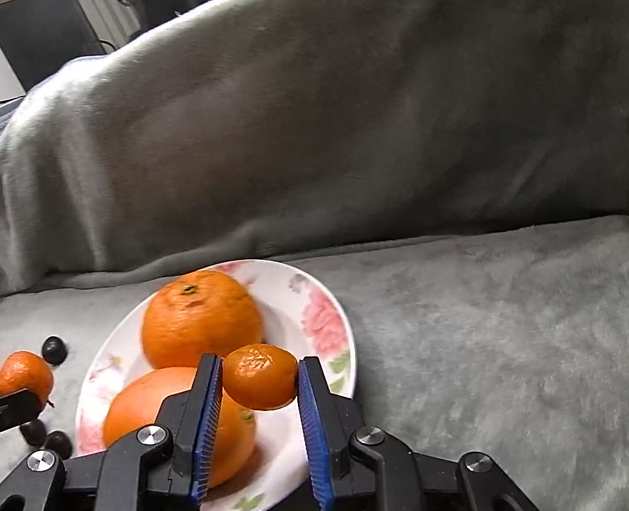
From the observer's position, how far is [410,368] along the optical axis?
18.6 cm

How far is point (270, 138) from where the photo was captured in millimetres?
229

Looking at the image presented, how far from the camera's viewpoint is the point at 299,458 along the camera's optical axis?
0.465 feet

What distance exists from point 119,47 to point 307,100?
97.9 centimetres

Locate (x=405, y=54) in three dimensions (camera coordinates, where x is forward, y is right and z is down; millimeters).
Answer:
(180, 55, -113)

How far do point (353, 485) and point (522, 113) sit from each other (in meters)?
0.22

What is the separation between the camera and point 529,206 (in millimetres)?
224

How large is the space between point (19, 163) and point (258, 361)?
1.031 feet

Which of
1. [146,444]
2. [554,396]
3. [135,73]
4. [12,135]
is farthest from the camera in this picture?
[12,135]

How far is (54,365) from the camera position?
0.874ft

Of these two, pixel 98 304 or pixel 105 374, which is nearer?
pixel 105 374

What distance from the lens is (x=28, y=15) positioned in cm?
54.6

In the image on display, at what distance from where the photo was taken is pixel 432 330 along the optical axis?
0.20 m

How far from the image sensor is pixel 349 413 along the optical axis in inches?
3.51

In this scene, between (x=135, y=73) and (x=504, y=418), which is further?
(x=135, y=73)

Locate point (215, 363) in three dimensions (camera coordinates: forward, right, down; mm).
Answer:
(110, -31, 35)

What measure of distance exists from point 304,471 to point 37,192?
0.34m
